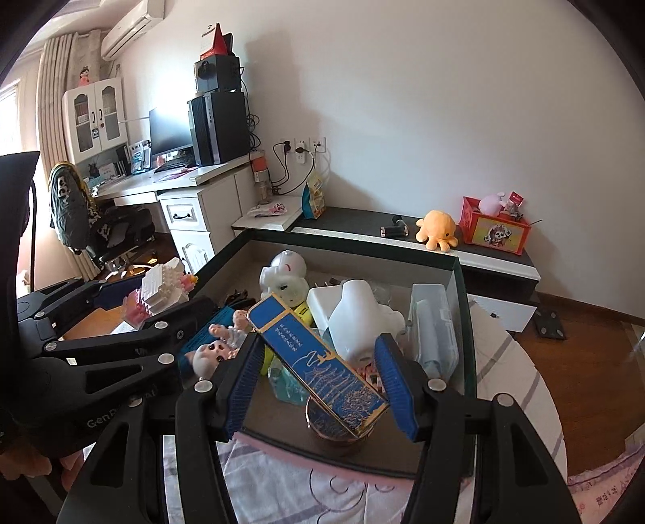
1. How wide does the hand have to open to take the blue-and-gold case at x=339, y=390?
1.9 cm.
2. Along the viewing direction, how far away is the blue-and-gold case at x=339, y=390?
9.4 cm.
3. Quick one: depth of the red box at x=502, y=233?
89.0 cm.
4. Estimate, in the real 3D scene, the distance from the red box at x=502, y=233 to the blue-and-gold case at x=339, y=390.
117.7 cm.
